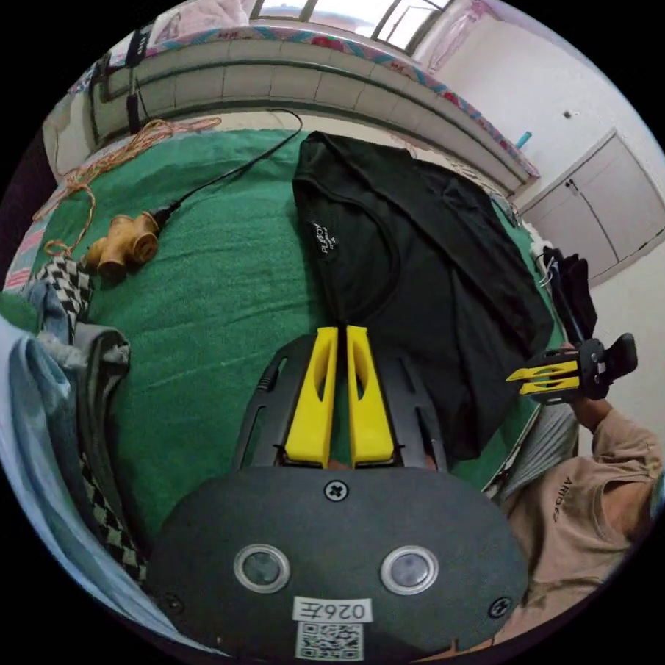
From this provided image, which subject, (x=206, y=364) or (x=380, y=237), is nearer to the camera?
(x=206, y=364)

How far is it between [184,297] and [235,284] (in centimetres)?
6.1

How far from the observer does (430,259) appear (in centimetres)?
30.9

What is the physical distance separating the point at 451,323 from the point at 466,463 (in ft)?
0.71

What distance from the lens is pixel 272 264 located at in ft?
0.77

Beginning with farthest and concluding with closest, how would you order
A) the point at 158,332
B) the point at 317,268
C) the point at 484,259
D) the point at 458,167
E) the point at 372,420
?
the point at 458,167, the point at 484,259, the point at 317,268, the point at 158,332, the point at 372,420

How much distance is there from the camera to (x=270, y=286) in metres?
0.23

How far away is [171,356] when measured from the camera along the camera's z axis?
175 mm

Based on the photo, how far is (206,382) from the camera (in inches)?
7.03

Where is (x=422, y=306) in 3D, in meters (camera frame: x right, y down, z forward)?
(0.126, -0.038, 0.272)

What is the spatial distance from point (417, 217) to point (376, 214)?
0.09 metres

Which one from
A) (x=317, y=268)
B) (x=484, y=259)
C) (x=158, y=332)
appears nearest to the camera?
(x=158, y=332)

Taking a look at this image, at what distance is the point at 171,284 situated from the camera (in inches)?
7.68

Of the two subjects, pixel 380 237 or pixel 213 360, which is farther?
pixel 380 237

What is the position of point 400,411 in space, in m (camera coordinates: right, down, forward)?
(0.026, 0.031, 0.073)

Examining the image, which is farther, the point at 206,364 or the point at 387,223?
the point at 387,223

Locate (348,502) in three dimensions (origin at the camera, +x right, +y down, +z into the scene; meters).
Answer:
(0.004, 0.045, 0.043)

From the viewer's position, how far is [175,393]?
0.543ft

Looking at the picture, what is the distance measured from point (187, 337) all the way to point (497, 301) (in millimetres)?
516

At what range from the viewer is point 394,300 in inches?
10.71

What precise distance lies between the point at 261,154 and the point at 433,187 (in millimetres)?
430

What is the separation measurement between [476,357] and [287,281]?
0.962ft

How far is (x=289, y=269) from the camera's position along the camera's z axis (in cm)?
23.9
